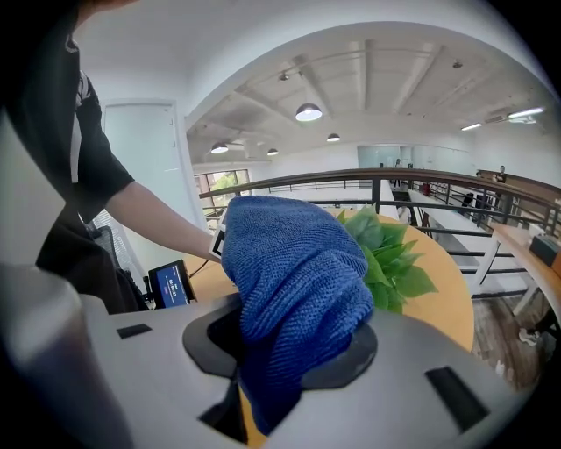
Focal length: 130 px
| nearer to lens (the surface at (273, 122) / the surface at (301, 162)) | surface at (273, 122) |
| the surface at (258, 118) depth (feet) | 13 |
| the surface at (337, 114) observed depth (feet) | 14 |
| the surface at (301, 157) depth (from camera) (feet) | 19 |
| depth separation the surface at (304, 133) to the surface at (292, 159) (feet) | 3 |
